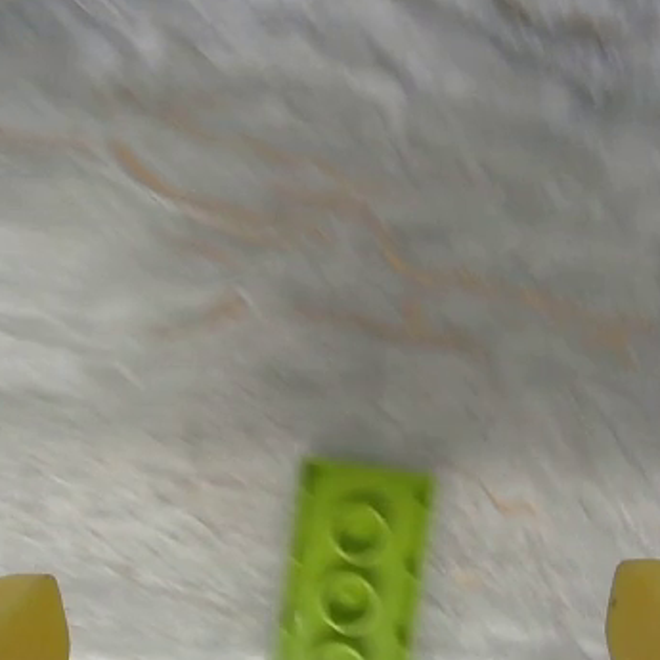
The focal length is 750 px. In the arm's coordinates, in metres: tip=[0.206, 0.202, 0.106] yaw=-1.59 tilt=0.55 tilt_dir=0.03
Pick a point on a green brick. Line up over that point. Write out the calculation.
Green brick: pixel (360, 519)
Spot straight below the gripper: (345, 510)
Gap right in the picture: about 0.004 m
Gap up in the picture: about -0.002 m
Picture right, in the arm's axes = (cos(yaw), sin(yaw)) = (cos(-1.59), sin(-1.59)) = (-0.019, -1.000)
Picture up, in the arm's axes = (-sin(yaw), cos(yaw)) = (1.000, -0.019)
Move = gap right * picture right + gap up * picture up = 0.004 * (-0.019, -1.000) + (-0.002) * (1.000, -0.019) = (-0.002, -0.004) m
Goal = tip + move = (0.206, 0.202) + (-0.002, -0.004) = (0.204, 0.198) m
Length of the move = sqrt((-0.002)^2 + (-0.004)^2) = 0.004 m
Lined up before the move (within 0.02 m)? 0.004 < 0.02, so yes
